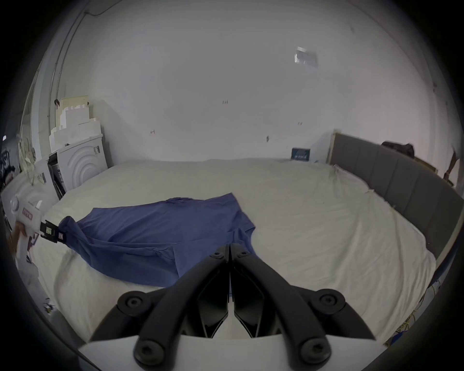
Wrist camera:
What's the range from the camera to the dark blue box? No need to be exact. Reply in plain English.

I'd say 1070 millimeters.

